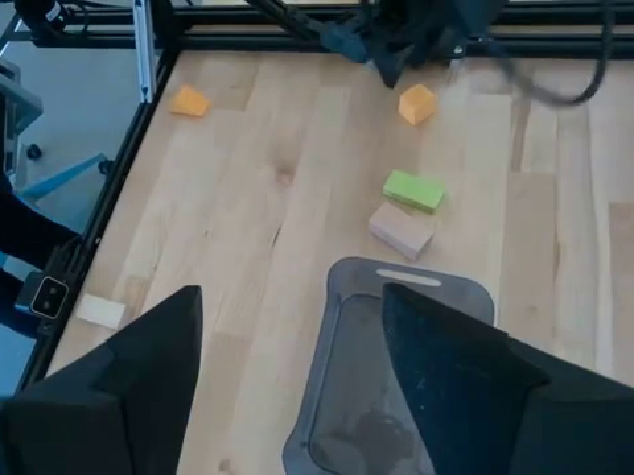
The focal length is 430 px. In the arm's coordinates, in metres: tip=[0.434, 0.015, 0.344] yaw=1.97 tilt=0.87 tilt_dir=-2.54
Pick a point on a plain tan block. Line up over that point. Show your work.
Plain tan block: at (398, 228)
Spot straight below the gripper: (350, 424)
Error right in the image ≈ 0.070 m
Error up in the image ≈ 0.195 m
Image right, in the arm's axes = (cos(yaw), sin(yaw)) = (cos(1.97), sin(1.97)) = (-0.389, 0.921)
Image up, in the arm's axes = (-sin(yaw), cos(yaw)) = (-0.921, -0.389)
Move = error right * image right + error up * image up = 0.070 * (-0.389, 0.921) + 0.195 * (-0.921, -0.389) = (-0.207, -0.011) m
Target = tip + move = (0.434, 0.015) + (-0.207, -0.011) = (0.227, 0.004) m
Length of the move = sqrt((-0.207)^2 + (-0.011)^2) = 0.207 m
Lined up before the move (within 0.02 m)? 0.207 >= 0.02, so no
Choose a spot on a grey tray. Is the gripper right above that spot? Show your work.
Grey tray: at (354, 437)
Spot straight below the gripper: (350, 424)
Error right in the image ≈ 0.003 m
Error up in the image ≈ -0.011 m
Image right, in the arm's axes = (cos(yaw), sin(yaw)) = (cos(1.97), sin(1.97)) = (-0.389, 0.921)
Image up, in the arm's axes = (-sin(yaw), cos(yaw)) = (-0.921, -0.389)
Move = error right * image right + error up * image up = 0.003 * (-0.389, 0.921) + (-0.011) * (-0.921, -0.389) = (0.009, 0.007) m
Target = tip + move = (0.434, 0.015) + (0.009, 0.007) = (0.443, 0.022) m
Length of the move = sqrt(0.009^2 + 0.007^2) = 0.011 m
Lined up (within 0.02 m)? 0.011 < 0.02, so yes
